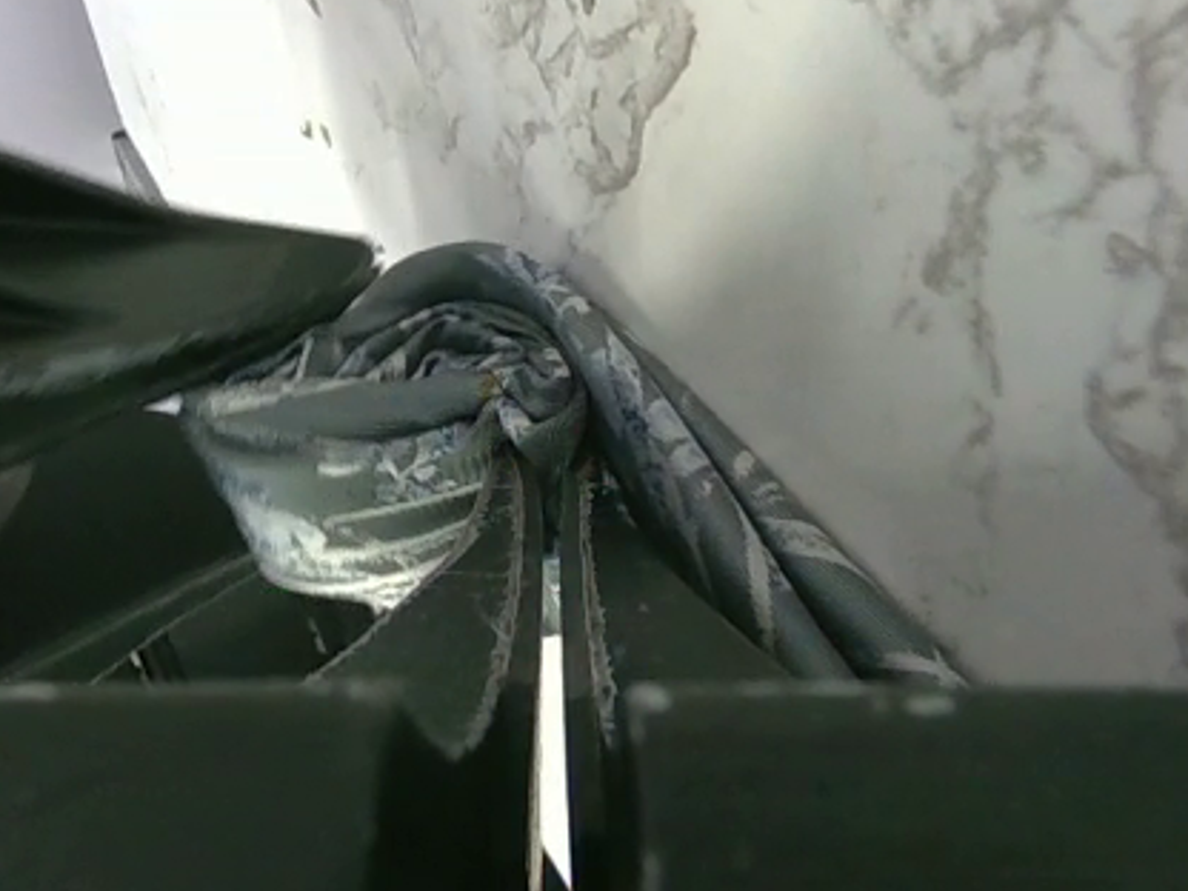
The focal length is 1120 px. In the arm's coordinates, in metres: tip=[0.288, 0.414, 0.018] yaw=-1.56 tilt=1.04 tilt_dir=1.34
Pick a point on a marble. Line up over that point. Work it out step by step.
Marble: at (969, 27)
Going straight down, the gripper lands at: (559, 477)
Error right in the image ≈ 0.044 m
Error up in the image ≈ 0.078 m
Image right, in the arm's axes = (cos(yaw), sin(yaw)) = (cos(-1.56), sin(-1.56)) = (0.011, -1.000)
Image up, in the arm's axes = (-sin(yaw), cos(yaw)) = (1.000, 0.011)
Move = error right × image right + error up × image up = 0.044 × (0.011, -1.000) + 0.078 × (1.000, 0.011) = (0.078, -0.043) m
New position = tip + move = (0.288, 0.414) + (0.078, -0.043) = (0.366, 0.371) m
Length of the move = √(0.078² + (-0.043)²) = 0.089 m
Lined up already (within 0.02 m)? 0.089 ≥ 0.02, so no
